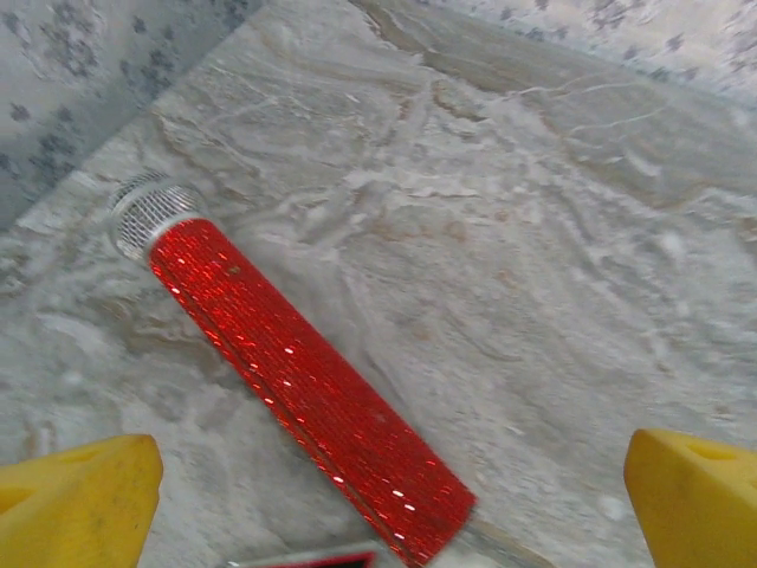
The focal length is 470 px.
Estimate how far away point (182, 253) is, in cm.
21.8
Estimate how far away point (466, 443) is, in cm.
22.3
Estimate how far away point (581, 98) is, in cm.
36.2
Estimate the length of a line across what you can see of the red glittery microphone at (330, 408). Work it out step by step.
True size ~ 21.6 cm
Opposite edges: (124, 183), (449, 539)
Size in the image = sqrt((449 - 124)**2 + (539 - 183)**2) = 482 px
